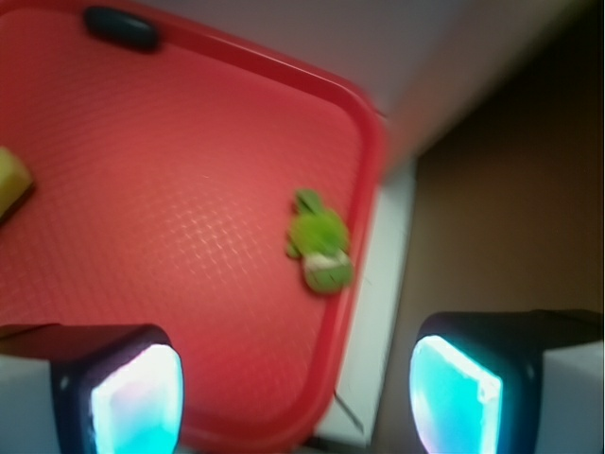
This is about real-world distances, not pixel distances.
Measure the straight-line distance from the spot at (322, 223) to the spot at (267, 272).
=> About 2.2 in
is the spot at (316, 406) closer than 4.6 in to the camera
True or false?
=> False
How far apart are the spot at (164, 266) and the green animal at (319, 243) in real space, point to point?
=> About 4.4 in
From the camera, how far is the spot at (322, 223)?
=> About 9.1 in
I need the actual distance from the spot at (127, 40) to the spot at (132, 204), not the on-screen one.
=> About 5.7 in
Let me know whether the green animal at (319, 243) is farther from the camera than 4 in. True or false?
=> True
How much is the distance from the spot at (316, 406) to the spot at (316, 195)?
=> About 6.0 in
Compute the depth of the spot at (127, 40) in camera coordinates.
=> About 9.8 in
